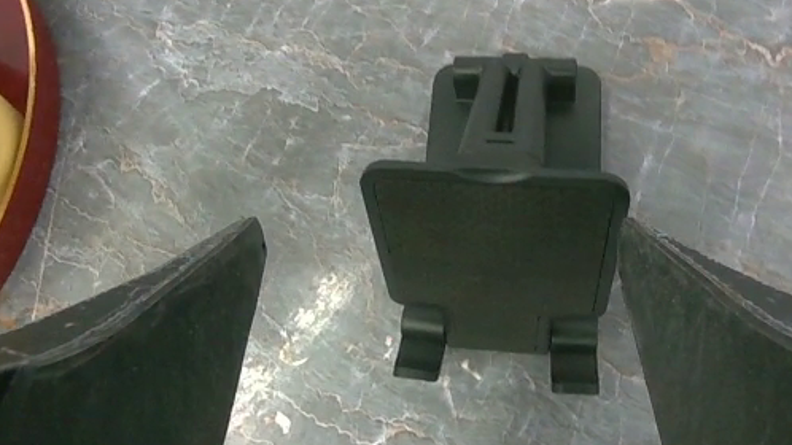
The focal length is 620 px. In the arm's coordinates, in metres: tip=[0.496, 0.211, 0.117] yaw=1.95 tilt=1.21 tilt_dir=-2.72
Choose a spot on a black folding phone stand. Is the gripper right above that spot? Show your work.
Black folding phone stand: pixel (495, 231)
Where the gripper would land: (453, 260)
Gap right in the picture ~ 0.012 m
Gap up in the picture ~ 0.006 m
Picture right, in the arm's axes = (cos(yaw), sin(yaw)) = (cos(1.95), sin(1.95)) = (-0.370, 0.929)
Picture up, in the arm's axes = (-sin(yaw), cos(yaw)) = (-0.929, -0.370)
Move = gap right * picture right + gap up * picture up = 0.012 * (-0.370, 0.929) + 0.006 * (-0.929, -0.370) = (-0.010, 0.009) m
Target = tip + move = (0.496, 0.211) + (-0.010, 0.009) = (0.486, 0.220) m
Length of the move = sqrt((-0.010)**2 + 0.009**2) = 0.013 m
Lined up (within 0.02 m)? 0.013 < 0.02, so yes
